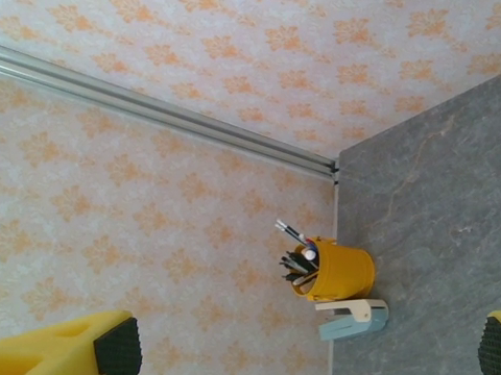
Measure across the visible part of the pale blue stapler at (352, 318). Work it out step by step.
Actual span ≈ 5.5 cm
Edges: (351, 300), (354, 335)
Apparent span = sqrt((354 - 351)^2 + (335 - 300)^2) = 35 px
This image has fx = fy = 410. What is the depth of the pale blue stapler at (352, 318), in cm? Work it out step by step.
Depth = focal length * actual span / apparent span = 410 * 5.5 / 35 = 64.4 cm
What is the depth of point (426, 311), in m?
0.592
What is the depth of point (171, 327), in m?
0.663
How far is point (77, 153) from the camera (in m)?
0.652
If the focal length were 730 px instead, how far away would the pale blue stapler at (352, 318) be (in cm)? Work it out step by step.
Depth = focal length * actual span / apparent span = 730 * 5.5 / 35 = 114.7 cm
